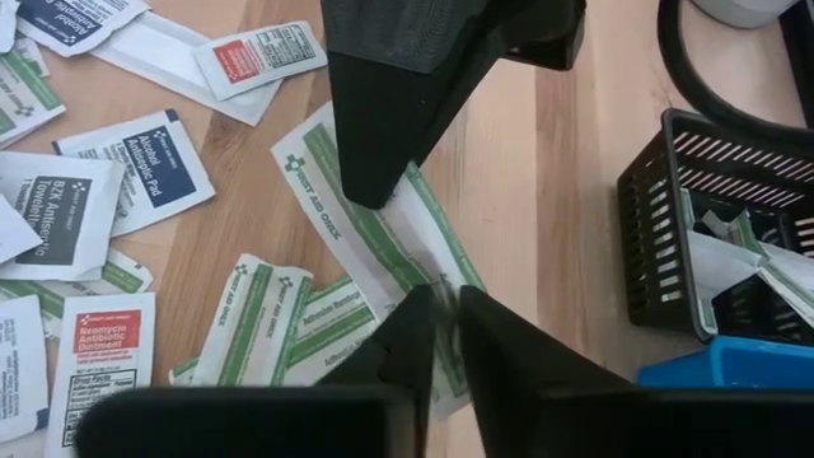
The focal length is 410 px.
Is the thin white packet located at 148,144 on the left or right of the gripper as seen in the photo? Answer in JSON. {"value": "left"}
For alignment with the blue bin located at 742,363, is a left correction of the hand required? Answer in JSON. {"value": false}
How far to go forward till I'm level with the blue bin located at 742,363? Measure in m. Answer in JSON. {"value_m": 0.048}
